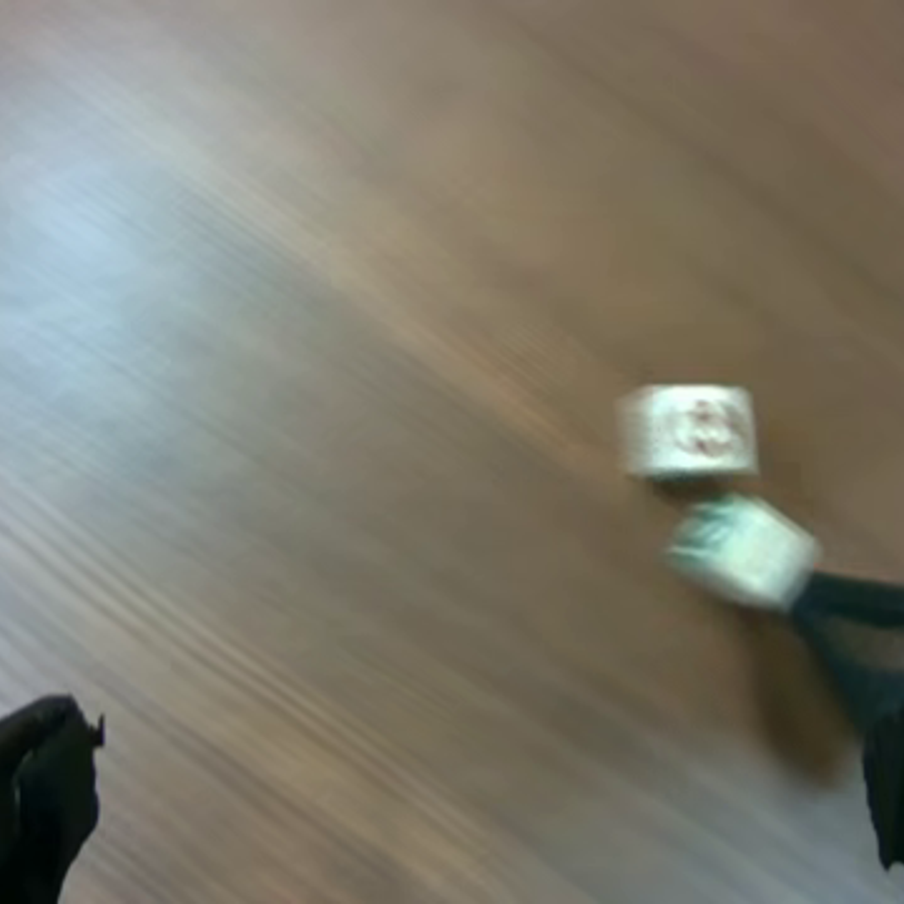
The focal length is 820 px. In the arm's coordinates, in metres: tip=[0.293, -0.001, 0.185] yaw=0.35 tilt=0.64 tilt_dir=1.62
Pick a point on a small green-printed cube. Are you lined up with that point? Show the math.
Small green-printed cube: pixel (739, 548)
Where the gripper would land if lowered vertically: (368, 630)
Error right in the image ≈ 0.128 m
Error up in the image ≈ 0.029 m
Image right, in the arm's axes = (cos(yaw), sin(yaw)) = (cos(0.35), sin(0.35)) = (0.939, 0.343)
Image up, in the arm's axes = (-sin(yaw), cos(yaw)) = (-0.343, 0.939)
Move = error right * image right + error up * image up = 0.128 * (0.939, 0.343) + 0.029 * (-0.343, 0.939) = (0.110, 0.071) m
Goal = tip + move = (0.293, -0.001) + (0.110, 0.071) = (0.403, 0.070) m
Distance to move = sqrt(0.110^2 + 0.071^2) = 0.131 m
Lined up (within 0.02 m)? 0.131 >= 0.02, so no
